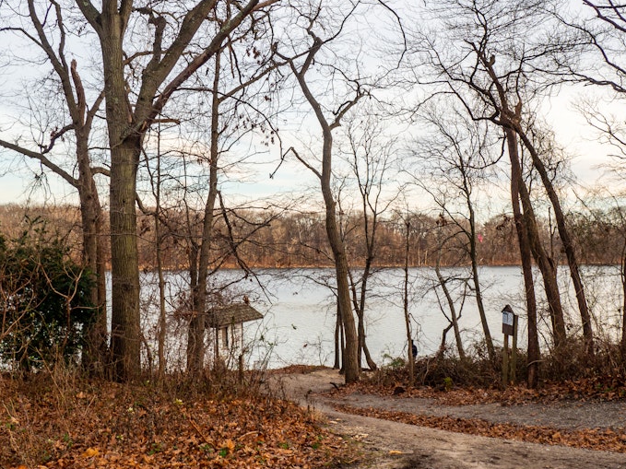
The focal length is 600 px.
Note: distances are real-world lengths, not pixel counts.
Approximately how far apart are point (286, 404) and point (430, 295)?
1259 inches

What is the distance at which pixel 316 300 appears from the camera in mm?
47248

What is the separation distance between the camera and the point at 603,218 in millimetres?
19101

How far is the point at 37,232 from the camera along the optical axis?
12.3 m

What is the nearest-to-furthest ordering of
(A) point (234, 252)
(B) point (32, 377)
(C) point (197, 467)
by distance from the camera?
1. (C) point (197, 467)
2. (B) point (32, 377)
3. (A) point (234, 252)

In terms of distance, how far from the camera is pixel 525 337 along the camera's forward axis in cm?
2163

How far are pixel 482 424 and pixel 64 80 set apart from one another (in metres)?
13.1

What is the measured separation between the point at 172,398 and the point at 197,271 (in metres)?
8.92

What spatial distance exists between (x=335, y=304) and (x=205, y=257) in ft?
43.5

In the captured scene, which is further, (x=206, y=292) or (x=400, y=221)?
(x=400, y=221)

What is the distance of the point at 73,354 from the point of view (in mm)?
11118

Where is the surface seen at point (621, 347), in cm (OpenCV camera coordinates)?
(635, 233, 1234)

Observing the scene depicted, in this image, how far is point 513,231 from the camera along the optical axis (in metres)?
18.1

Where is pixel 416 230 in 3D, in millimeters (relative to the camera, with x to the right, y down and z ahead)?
(4336, -159, 25203)

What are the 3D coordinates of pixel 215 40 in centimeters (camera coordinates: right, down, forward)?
(-171, -341, 1048)

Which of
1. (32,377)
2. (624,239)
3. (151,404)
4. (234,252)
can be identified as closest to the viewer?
(151,404)

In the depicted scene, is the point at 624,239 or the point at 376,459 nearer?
the point at 376,459

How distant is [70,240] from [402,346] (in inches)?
765

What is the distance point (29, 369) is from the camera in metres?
10.6

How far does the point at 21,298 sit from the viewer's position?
428 inches

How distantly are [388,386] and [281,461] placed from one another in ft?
40.1

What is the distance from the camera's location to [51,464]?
583 centimetres

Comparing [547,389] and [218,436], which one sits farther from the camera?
[547,389]
